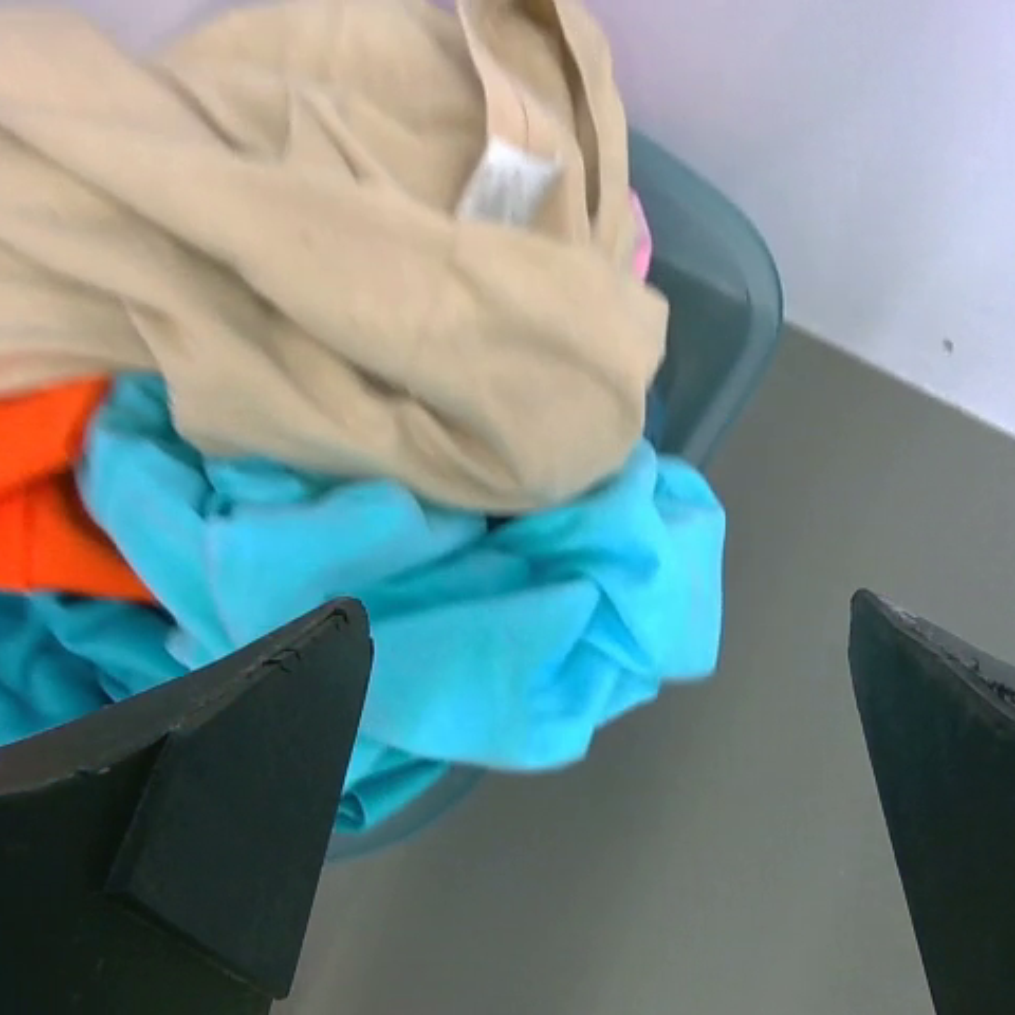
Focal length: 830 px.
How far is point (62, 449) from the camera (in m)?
0.227
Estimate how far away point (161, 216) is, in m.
0.221
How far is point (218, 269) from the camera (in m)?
0.230
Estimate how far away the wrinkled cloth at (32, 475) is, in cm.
23.6
